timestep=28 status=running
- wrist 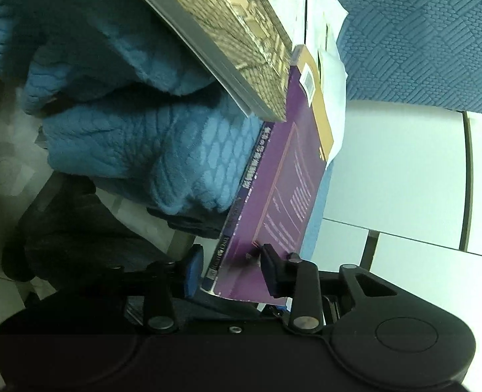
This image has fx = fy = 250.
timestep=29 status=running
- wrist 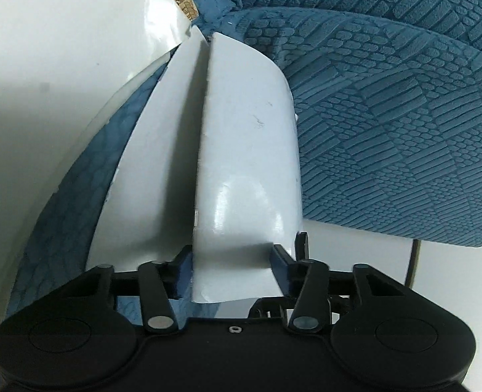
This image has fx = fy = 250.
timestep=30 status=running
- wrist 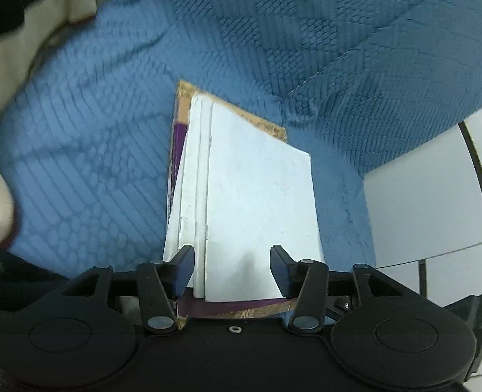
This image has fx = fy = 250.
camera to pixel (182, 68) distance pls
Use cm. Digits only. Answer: 31.3
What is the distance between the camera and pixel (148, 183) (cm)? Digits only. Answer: 23.7
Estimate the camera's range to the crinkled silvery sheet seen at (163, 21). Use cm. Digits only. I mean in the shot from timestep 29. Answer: 7.7
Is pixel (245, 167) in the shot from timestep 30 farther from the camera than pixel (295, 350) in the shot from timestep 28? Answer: Yes
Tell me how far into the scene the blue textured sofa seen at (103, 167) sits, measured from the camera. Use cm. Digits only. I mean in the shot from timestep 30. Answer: 20.6
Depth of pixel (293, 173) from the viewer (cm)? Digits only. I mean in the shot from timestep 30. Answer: 32.1
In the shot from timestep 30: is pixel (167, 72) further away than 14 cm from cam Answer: Yes
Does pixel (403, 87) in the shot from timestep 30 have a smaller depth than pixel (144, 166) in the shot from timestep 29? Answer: No
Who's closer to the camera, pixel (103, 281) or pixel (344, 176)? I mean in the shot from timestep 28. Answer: pixel (103, 281)
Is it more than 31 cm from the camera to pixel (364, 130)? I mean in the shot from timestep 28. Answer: Yes
